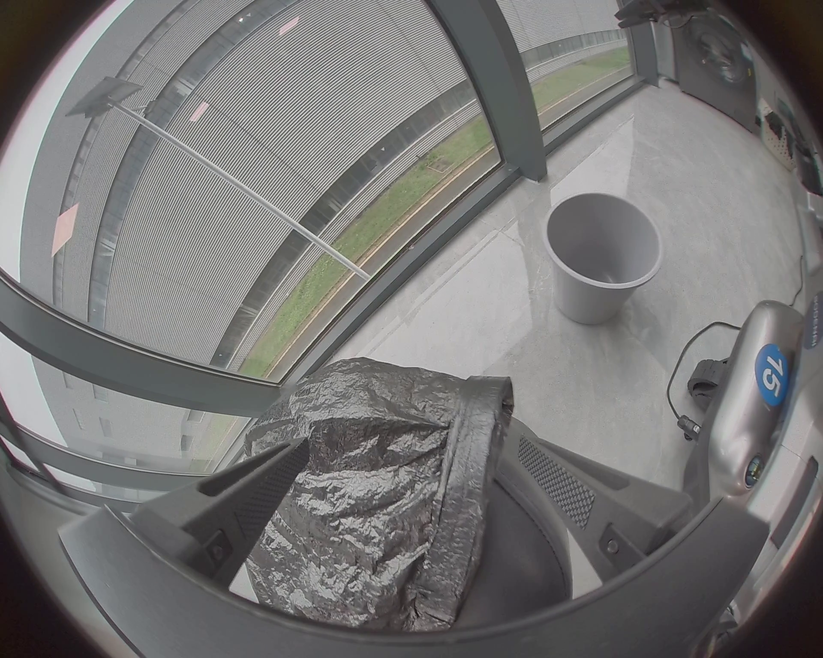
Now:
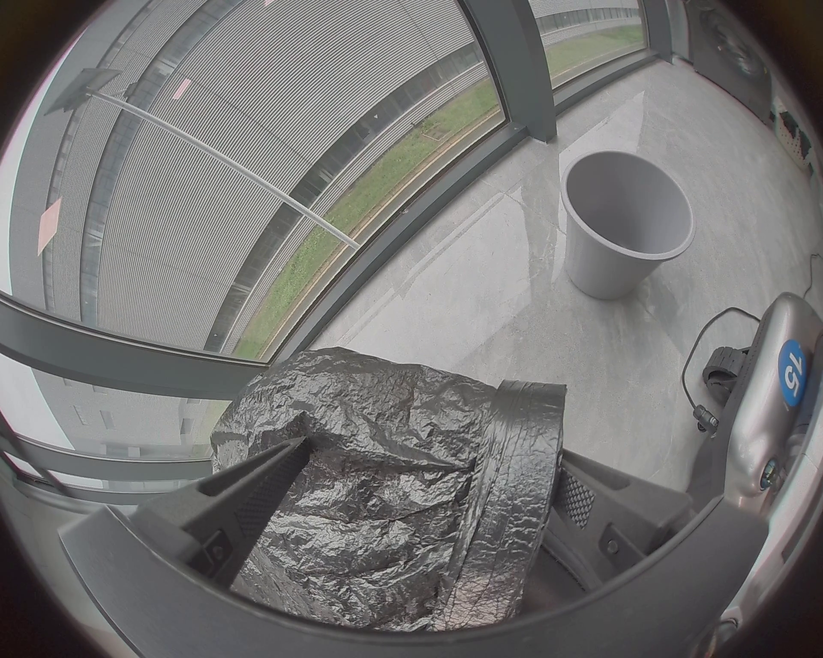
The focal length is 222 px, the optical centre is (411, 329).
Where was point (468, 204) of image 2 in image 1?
[467, 241]
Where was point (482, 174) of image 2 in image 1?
[479, 212]
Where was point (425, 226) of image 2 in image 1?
[428, 261]
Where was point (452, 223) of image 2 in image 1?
[452, 258]
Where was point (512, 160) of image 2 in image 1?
[506, 198]
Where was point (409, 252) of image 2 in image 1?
[414, 284]
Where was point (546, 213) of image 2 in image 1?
[536, 248]
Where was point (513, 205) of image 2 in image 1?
[507, 241]
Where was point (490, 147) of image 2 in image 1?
[486, 187]
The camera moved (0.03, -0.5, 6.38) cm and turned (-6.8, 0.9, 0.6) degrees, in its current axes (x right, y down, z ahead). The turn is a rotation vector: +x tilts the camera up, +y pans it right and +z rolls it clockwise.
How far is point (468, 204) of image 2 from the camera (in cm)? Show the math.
In image 1: (467, 241)
Lens distortion: too large to triangulate
Estimated depth: about 62.6 cm
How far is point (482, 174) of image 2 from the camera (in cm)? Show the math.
In image 1: (479, 212)
Lens distortion: too large to triangulate
Estimated depth: about 62.6 cm
